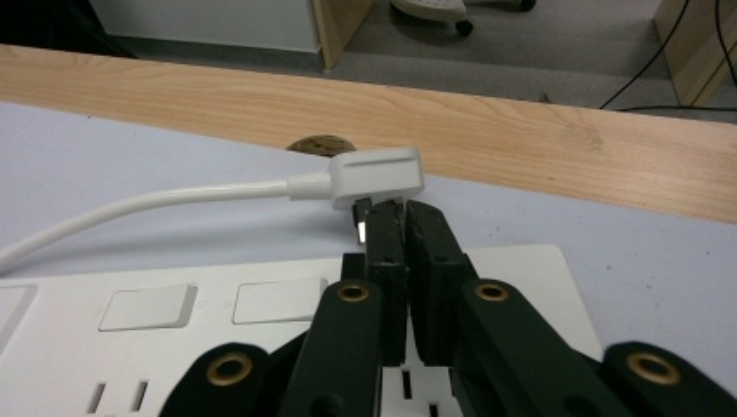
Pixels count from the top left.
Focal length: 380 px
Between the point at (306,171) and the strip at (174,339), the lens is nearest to the strip at (174,339).
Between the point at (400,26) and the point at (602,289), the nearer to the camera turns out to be the point at (602,289).
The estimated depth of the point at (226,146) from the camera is 212 millimeters.
